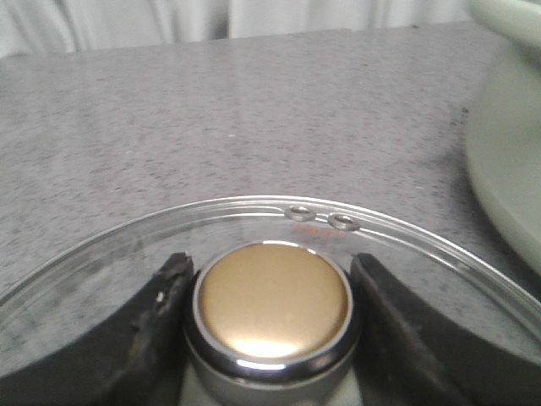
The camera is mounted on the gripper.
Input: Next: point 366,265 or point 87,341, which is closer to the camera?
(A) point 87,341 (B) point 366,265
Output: A
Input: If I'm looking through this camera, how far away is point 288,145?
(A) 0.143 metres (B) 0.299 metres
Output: B
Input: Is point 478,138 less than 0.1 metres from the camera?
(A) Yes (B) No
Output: B
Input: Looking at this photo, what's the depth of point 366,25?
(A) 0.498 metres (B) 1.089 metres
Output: A
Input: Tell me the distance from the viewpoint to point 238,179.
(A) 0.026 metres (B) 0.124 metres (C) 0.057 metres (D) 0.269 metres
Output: D
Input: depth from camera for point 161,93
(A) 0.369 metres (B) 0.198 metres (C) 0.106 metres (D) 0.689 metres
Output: A
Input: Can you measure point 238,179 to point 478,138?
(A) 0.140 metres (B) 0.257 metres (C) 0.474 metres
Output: A
